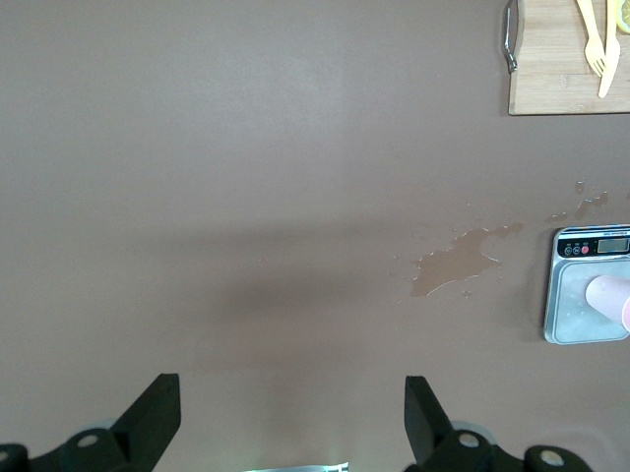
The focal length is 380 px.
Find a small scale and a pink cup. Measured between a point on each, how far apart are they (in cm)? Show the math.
Small scale: at (592, 255), depth ≈ 61.7 cm
Pink cup: at (606, 290), depth ≈ 58.0 cm
Offset in the image plane ≈ 5.3 cm
Depth offset = 61.7 - 58.0 = 3.7 cm
Straight-line distance = sqrt(offset in the image plane^2 + depth offset^2) = sqrt(5.3^2 + 3.7^2) = 6.5 cm
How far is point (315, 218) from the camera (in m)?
0.581
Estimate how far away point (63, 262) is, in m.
0.560
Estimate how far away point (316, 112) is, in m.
0.546
